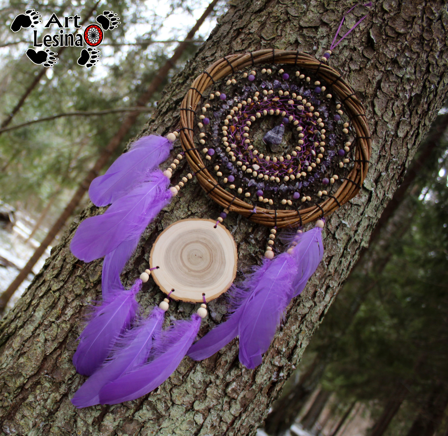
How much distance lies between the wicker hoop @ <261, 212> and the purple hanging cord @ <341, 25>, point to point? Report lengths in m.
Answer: ~0.210 m
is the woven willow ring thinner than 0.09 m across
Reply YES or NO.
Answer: NO
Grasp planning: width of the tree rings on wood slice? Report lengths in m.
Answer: ~0.077 m
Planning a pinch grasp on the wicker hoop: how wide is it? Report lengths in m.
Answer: ~0.192 m
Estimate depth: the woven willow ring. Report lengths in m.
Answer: ~0.417 m
